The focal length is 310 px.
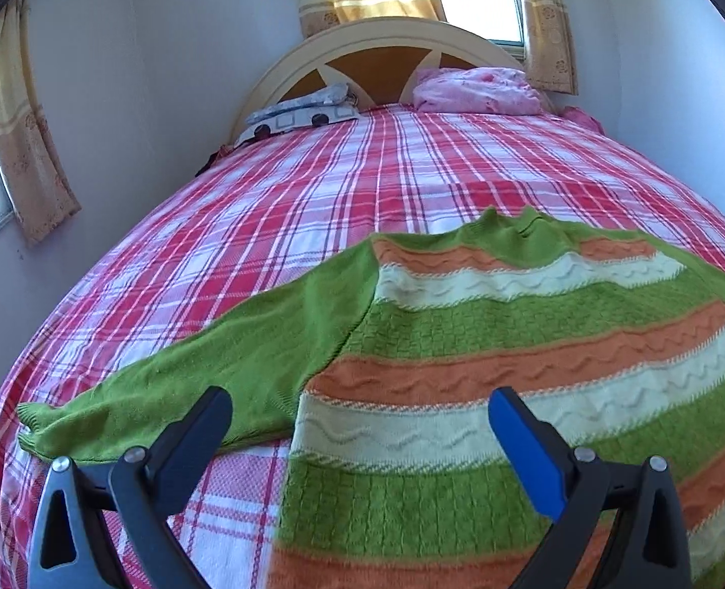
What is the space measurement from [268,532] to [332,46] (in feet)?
5.94

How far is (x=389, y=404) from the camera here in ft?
0.56

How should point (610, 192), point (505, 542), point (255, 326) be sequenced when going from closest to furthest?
point (505, 542), point (255, 326), point (610, 192)

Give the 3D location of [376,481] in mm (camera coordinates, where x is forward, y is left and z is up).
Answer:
(137, -7, -95)

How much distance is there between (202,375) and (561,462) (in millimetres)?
236

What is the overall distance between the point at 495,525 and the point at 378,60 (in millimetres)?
1768

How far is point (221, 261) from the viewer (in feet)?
1.19

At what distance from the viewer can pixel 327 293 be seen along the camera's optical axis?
0.26 metres

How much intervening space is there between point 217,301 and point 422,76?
154.1 centimetres

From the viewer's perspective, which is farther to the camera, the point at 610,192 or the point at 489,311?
the point at 610,192

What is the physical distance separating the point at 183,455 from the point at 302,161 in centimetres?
74.4

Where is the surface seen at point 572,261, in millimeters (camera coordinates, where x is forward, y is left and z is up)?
(221, -182, 30)

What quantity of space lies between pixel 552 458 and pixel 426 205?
357mm

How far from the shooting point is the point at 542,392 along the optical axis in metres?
0.15

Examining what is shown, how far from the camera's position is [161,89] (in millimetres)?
1365

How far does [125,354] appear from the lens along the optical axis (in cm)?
25.7

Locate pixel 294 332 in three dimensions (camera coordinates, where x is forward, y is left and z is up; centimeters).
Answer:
(23.4, 5.3, -2.9)

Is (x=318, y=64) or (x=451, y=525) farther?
(x=318, y=64)

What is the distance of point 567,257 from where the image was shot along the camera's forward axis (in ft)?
0.74

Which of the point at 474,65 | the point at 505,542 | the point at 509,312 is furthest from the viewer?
the point at 474,65

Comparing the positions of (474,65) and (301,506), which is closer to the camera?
(301,506)

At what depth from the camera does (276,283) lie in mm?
302

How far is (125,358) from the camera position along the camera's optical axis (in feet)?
0.83
